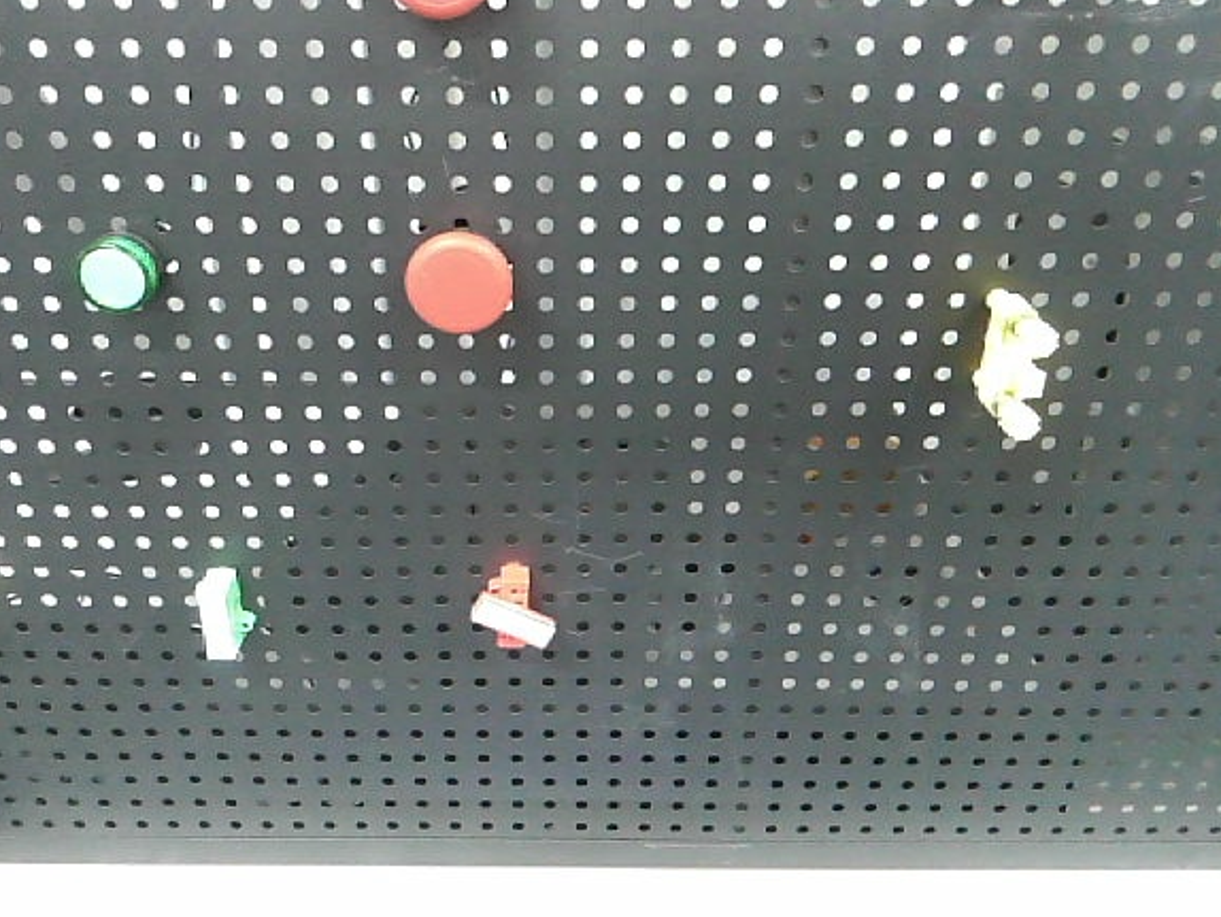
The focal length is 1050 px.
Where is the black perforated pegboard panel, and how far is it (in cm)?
(364, 379), 41.7 cm
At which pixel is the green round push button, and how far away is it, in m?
(118, 273), 0.387 m
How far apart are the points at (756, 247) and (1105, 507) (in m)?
0.194
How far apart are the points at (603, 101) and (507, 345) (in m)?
0.101
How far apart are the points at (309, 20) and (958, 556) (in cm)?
34.1
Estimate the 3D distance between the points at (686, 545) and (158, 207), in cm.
25.3
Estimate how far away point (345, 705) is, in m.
0.495
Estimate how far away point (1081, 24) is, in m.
0.362
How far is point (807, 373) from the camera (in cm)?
41.6
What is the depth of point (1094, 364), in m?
0.418
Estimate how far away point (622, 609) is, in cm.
47.0
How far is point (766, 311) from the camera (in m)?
0.405
